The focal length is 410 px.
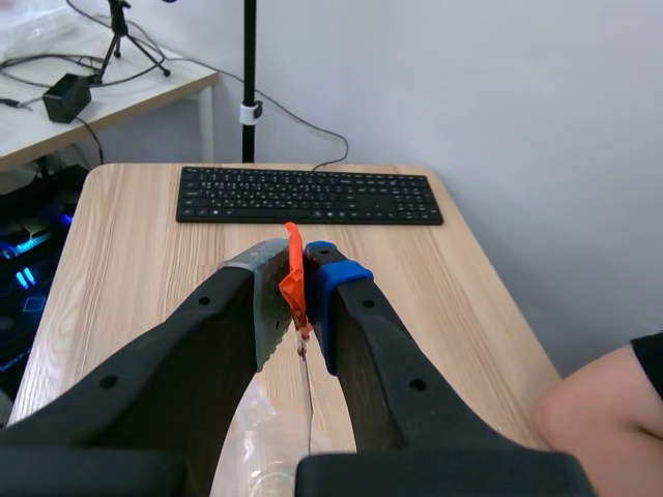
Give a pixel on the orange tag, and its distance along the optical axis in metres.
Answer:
(293, 281), 0.112 metres

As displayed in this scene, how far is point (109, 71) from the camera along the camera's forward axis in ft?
2.72

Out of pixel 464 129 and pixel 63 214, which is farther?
pixel 63 214

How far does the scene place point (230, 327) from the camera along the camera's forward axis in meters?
0.09

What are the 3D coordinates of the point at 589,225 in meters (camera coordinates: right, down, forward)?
(0.425, -0.036, 0.678)

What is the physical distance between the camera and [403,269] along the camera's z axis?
23.14 inches

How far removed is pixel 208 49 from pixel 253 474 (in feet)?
2.78

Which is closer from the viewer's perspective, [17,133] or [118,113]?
[17,133]

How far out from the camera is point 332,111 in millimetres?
823

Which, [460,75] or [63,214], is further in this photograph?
[63,214]

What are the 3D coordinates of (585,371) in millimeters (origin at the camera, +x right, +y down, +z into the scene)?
(255, 129, 414)

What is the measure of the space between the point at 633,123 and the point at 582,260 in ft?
0.82

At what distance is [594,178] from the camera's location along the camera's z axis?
634 mm

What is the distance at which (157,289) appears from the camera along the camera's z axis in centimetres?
49.7

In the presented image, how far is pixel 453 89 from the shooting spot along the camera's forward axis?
26.54 inches

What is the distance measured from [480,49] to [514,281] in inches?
17.50

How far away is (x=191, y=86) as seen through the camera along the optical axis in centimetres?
86.9

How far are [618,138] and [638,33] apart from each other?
0.14 meters
